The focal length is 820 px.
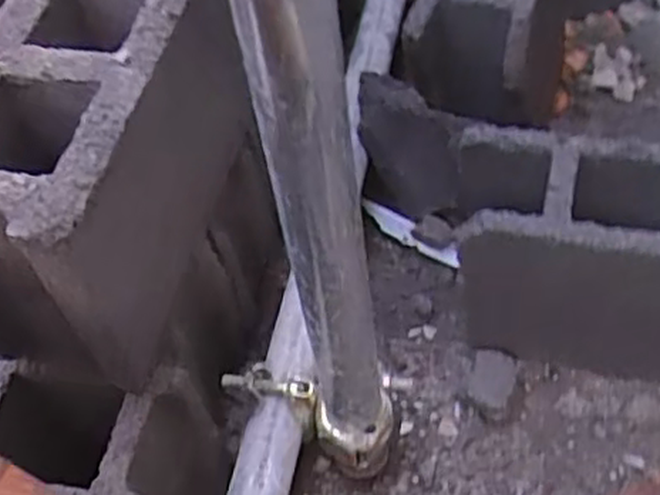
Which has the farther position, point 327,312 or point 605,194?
point 605,194

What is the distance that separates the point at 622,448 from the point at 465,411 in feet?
0.466

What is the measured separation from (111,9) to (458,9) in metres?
0.400

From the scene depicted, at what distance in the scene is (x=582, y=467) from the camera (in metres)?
0.716

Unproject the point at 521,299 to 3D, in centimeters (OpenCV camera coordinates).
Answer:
(17.0, 4.6, 72.0)

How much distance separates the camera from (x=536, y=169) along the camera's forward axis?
724mm

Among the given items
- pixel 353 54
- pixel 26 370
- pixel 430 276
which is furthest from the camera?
pixel 353 54

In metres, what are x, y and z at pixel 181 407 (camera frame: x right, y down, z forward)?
(-0.110, 0.118, 0.606)

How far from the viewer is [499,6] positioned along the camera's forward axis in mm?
861

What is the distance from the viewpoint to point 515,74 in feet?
2.792

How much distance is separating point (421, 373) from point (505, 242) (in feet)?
0.615

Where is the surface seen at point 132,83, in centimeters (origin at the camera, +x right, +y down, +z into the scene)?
(-12.5, -10.4, 52.0)

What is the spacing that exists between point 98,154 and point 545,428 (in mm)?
479

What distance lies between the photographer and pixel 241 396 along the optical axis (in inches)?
31.27

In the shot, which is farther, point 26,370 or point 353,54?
point 353,54

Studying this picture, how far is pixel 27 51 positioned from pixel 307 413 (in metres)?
0.349

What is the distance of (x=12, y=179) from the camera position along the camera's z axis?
1.538 feet

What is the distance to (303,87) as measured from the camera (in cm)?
38.6

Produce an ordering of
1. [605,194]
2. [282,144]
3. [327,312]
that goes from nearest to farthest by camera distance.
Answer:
1. [282,144]
2. [327,312]
3. [605,194]

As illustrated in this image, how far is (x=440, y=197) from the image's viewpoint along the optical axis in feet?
2.868

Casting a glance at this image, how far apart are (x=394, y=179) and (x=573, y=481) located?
37.5cm

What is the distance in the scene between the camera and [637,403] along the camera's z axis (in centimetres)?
74.9

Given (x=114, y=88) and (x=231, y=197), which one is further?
(x=231, y=197)
